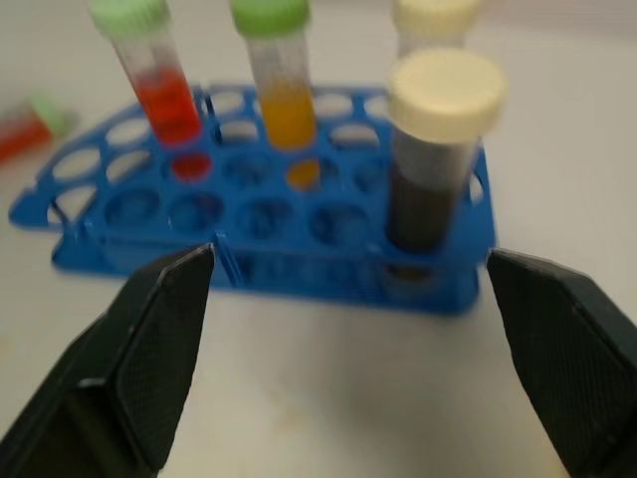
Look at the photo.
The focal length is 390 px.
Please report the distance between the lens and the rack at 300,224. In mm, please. 193
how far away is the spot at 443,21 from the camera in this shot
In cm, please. 15.4
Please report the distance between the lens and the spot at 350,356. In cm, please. 19.3
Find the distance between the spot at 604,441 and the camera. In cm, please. 6.0
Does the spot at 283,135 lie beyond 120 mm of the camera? Yep.
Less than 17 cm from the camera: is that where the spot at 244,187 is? Nope.
